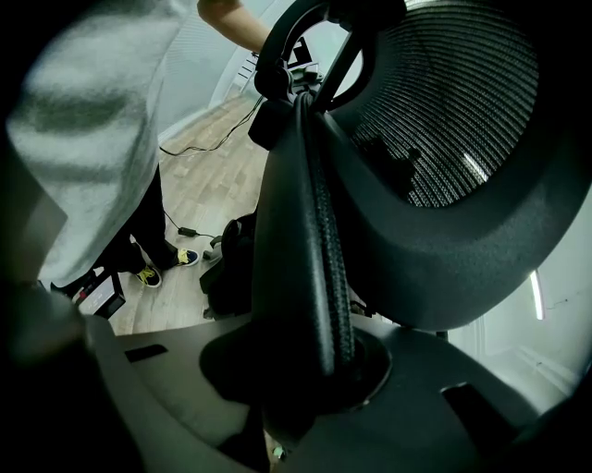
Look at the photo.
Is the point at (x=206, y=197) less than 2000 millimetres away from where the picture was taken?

Yep.

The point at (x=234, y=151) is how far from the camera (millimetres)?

1360 millimetres.

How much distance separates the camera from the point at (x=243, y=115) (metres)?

1.73 metres.

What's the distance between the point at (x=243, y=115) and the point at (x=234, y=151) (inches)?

41 inches.

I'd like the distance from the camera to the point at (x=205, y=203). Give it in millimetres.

977 millimetres.

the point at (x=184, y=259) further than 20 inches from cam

Yep.

